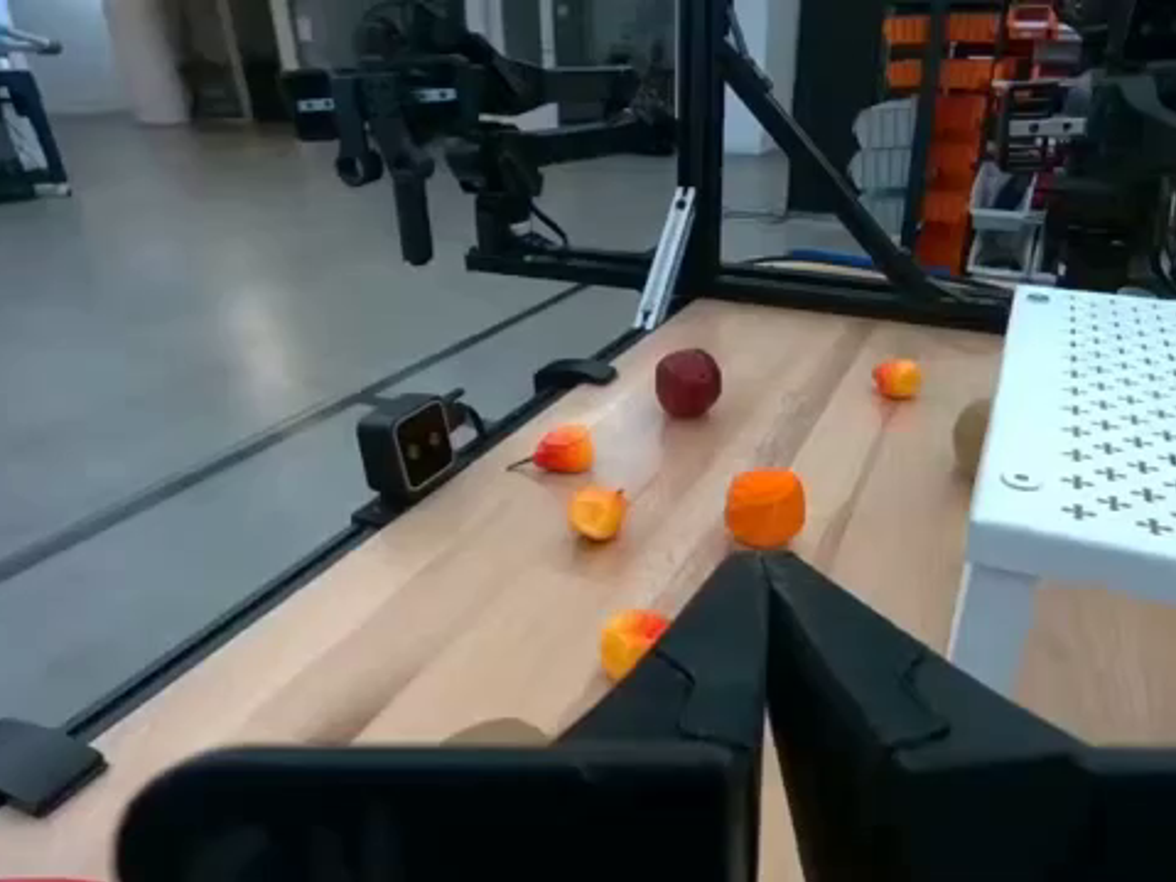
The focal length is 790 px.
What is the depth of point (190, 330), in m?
3.196
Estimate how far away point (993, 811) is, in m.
0.042
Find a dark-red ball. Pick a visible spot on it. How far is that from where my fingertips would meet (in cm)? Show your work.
Where the fingertips would meet: at (756, 581), depth ≈ 10.9 cm
Dark-red ball: at (688, 382), depth ≈ 54.3 cm
Ahead = object depth - fingertip depth = 54.3 - 10.9 = 43.4 cm
Right of the fingertips ≈ -0.4 cm
Down from the fingertips ≈ -6.3 cm
Total distance = √(ahead² + right² + down²) = √(43.4² + (-0.4)² + (-6.3)²) = 43.9 cm
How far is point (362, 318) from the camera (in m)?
3.329
